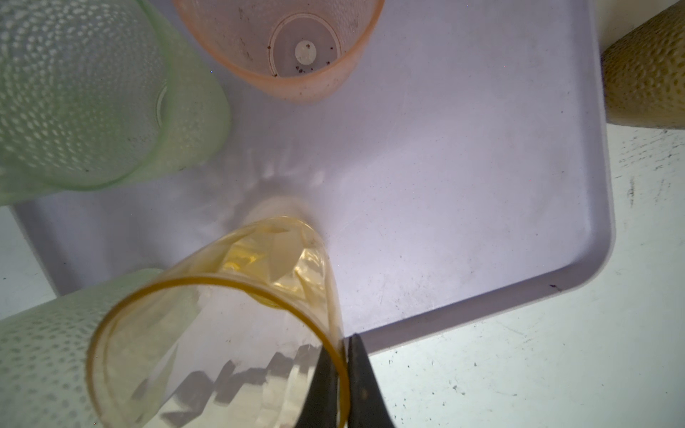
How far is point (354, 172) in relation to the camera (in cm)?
16.5

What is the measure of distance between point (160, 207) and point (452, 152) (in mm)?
203

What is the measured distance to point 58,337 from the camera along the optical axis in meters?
0.099

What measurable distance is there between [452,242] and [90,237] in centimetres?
25.6

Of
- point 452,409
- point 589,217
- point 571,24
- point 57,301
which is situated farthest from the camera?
point 452,409

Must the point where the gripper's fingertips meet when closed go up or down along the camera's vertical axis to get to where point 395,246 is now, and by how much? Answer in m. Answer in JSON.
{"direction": "up", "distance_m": 0.025}

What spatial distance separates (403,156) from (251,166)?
103mm

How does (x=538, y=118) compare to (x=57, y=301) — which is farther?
(x=538, y=118)

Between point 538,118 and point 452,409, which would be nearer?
point 538,118

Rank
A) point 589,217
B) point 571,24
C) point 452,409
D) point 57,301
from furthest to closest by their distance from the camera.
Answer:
point 452,409, point 589,217, point 571,24, point 57,301

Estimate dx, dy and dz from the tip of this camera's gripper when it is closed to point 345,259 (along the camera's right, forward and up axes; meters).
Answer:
(0.004, 0.082, 0.016)

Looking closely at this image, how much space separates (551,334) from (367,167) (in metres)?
0.197

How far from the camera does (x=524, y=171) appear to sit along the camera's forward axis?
0.548ft

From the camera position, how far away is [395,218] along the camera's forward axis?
17.1 centimetres

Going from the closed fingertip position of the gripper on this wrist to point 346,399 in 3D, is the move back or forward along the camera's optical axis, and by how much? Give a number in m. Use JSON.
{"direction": "back", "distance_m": 0.024}

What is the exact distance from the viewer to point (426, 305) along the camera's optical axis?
0.185 meters

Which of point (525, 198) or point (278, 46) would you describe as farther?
point (525, 198)

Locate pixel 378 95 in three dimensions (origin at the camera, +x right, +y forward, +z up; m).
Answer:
(0.024, 0.157, 0.068)

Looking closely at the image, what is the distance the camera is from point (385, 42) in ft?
0.497

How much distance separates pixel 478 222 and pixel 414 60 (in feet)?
0.367

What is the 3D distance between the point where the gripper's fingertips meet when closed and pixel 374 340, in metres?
0.101

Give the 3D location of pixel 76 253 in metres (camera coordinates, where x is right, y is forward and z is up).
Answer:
(-0.186, 0.169, -0.030)

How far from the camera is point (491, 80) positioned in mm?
156

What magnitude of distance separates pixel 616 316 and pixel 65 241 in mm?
418

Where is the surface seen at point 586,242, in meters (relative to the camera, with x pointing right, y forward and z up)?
(0.181, 0.178, -0.024)

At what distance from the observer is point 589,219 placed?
174mm

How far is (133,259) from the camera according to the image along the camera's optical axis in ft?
0.561
